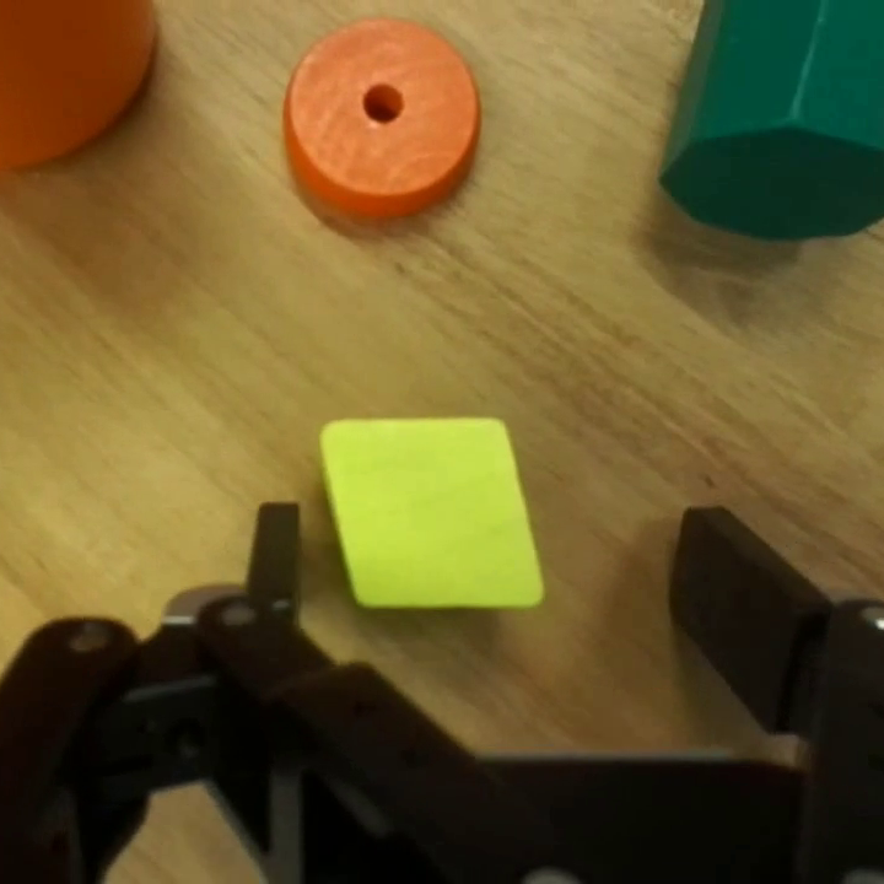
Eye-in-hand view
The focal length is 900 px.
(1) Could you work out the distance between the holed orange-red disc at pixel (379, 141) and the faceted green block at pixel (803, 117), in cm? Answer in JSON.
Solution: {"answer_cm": 7}
